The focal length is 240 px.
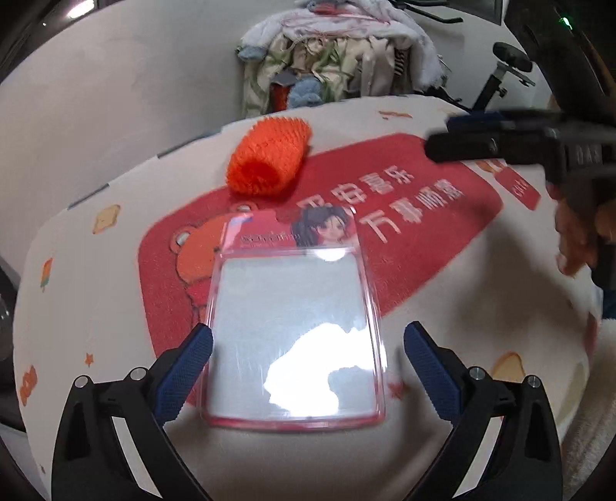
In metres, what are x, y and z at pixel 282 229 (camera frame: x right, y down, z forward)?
(-0.018, -0.020, 0.179)

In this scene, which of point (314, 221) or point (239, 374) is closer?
point (239, 374)

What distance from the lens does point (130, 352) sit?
4.74 inches

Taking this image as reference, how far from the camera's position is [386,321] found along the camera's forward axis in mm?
136

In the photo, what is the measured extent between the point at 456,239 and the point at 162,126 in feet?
3.264

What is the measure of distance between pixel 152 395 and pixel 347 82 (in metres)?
0.807

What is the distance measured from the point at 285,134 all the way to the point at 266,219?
0.305 feet

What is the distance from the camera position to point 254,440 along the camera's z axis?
3.78 inches

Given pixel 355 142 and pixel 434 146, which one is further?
pixel 355 142

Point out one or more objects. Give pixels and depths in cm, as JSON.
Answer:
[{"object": "desk", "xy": [443, 305], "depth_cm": 14.0}]

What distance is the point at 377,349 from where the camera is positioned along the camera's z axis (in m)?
0.126

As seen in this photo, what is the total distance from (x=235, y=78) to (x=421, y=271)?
42.29 inches

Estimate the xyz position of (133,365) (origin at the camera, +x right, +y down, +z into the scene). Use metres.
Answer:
(-0.116, 0.073, 0.115)

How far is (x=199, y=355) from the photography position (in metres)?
0.095

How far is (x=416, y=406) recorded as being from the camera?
10.4 centimetres

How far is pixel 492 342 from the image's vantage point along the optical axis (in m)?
0.120

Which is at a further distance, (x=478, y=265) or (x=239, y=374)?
(x=478, y=265)

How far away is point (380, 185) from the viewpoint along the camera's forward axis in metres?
0.215
